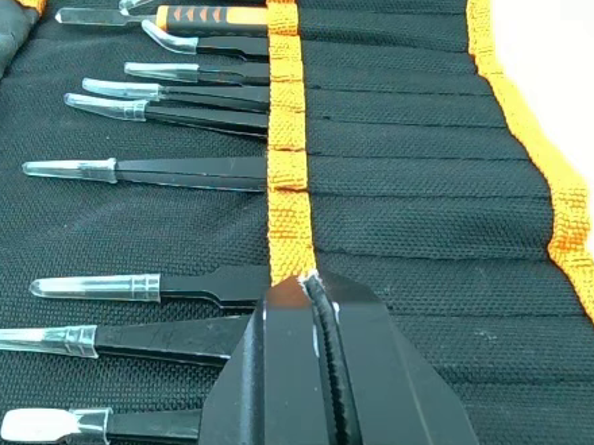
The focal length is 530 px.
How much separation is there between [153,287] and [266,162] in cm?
4.9

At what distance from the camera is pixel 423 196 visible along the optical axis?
139 millimetres

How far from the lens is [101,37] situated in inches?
7.38

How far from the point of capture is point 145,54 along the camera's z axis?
0.181 m

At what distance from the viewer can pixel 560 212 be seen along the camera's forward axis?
0.138 meters

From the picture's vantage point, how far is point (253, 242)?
128mm

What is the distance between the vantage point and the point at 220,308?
117mm

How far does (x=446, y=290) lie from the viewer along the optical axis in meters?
0.122

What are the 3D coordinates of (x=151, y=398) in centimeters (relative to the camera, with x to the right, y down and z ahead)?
(-2.9, 3.5, 10.1)

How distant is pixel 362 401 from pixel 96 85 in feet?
0.460

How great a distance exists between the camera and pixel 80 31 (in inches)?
7.45

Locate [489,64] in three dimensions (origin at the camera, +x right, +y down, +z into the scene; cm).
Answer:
(6.7, -5.5, 19.3)

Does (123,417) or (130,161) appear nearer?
(123,417)

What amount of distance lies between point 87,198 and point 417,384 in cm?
10.4

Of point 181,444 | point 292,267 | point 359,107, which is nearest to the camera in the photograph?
point 181,444

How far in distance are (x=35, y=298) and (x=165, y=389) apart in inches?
1.48

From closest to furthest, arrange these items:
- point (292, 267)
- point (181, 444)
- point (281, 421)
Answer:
point (281, 421) < point (181, 444) < point (292, 267)

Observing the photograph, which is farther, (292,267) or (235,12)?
(235,12)

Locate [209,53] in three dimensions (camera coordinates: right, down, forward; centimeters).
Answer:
(-3.0, -5.8, 18.2)

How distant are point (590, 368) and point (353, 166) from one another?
73 millimetres

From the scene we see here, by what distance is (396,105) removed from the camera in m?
0.169

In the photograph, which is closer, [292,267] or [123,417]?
[123,417]

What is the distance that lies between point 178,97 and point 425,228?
0.278 feet
